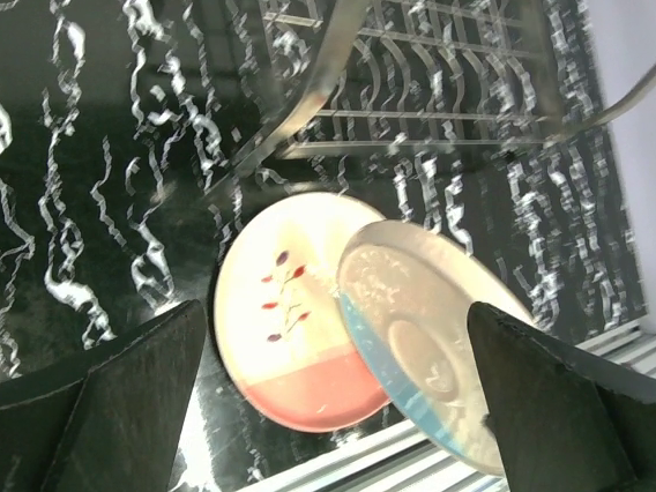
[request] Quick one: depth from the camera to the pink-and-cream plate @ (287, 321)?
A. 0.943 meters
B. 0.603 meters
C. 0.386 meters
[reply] C
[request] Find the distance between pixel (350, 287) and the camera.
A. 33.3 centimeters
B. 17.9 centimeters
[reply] A
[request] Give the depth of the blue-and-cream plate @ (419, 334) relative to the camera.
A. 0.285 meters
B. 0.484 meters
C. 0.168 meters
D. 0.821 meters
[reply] A
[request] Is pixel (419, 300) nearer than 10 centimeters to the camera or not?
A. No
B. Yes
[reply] A
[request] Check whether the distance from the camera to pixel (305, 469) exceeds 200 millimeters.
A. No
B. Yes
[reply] B
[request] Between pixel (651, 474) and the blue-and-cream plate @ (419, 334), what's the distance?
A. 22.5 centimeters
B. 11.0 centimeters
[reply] A
